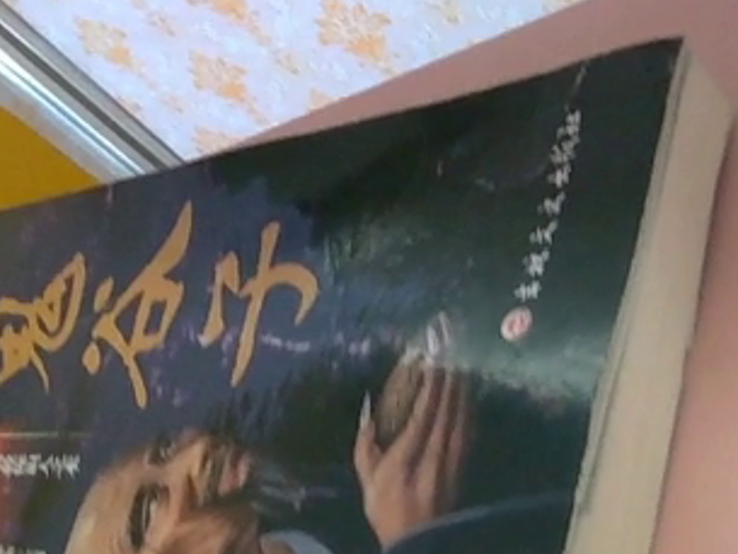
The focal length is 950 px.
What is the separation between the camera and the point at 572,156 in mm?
152

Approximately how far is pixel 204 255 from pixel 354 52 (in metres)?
0.419

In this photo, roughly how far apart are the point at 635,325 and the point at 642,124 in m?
0.033

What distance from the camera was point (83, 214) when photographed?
250 mm

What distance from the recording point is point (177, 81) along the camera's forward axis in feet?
2.343

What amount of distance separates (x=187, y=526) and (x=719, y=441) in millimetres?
94

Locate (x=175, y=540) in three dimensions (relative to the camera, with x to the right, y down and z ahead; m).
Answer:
(-0.036, 0.049, 0.171)

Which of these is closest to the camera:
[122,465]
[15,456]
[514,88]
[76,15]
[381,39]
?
[514,88]

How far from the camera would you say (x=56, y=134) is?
30.09 inches

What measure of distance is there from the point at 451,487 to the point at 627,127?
0.061 metres

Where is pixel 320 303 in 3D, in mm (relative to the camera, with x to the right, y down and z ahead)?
(-9, 5, 175)

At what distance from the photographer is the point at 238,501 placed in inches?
6.47

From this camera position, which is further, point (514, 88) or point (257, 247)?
point (257, 247)

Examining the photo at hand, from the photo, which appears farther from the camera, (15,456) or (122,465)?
(15,456)

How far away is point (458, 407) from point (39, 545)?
112 mm

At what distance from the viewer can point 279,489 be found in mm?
159

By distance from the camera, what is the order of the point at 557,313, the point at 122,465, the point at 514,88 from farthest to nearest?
the point at 122,465 → the point at 514,88 → the point at 557,313

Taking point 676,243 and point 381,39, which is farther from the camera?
point 381,39

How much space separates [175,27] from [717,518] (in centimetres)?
59.8

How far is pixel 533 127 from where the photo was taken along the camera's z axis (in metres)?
0.161

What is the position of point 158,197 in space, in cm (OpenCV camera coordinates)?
(-5.1, -1.9, 22.9)

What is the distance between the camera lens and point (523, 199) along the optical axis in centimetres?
15.4

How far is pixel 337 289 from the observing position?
0.173 metres
